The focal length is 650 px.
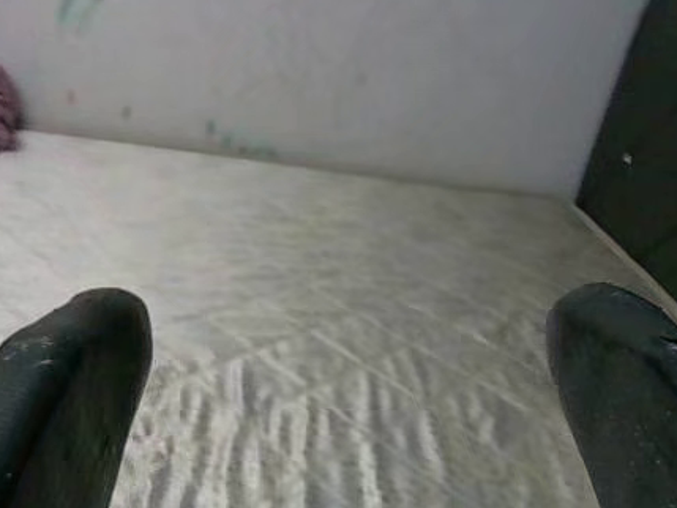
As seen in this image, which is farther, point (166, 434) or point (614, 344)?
point (166, 434)

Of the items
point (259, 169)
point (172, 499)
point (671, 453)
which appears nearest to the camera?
point (671, 453)

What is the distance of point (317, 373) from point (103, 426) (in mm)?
692

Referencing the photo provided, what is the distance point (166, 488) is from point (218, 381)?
0.544 ft

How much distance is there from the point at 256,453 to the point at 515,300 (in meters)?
0.54

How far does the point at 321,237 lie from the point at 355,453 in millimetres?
514

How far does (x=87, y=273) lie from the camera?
883 millimetres

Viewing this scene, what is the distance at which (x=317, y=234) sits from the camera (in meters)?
1.12

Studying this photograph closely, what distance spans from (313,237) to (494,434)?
499mm

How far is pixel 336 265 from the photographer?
3.360ft

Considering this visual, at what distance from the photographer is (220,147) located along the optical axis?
1421 mm

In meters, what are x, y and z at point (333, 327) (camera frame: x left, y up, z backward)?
(0.007, -0.100, -0.860)

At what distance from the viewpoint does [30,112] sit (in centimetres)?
137.2

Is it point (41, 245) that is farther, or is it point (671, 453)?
point (41, 245)

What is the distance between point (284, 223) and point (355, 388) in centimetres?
45.8

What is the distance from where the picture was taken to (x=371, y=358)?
31.89 inches

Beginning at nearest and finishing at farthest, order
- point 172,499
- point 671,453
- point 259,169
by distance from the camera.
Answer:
point 671,453 < point 172,499 < point 259,169

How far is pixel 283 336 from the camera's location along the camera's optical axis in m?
0.82

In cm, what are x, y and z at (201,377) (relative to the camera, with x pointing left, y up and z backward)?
(15.7, -14.2, -72.1)

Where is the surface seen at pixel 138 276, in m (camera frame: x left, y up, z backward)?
(0.284, -0.033, -0.896)

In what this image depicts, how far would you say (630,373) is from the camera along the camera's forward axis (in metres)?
0.08

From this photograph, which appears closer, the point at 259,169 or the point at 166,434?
the point at 166,434

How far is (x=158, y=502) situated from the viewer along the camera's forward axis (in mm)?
556
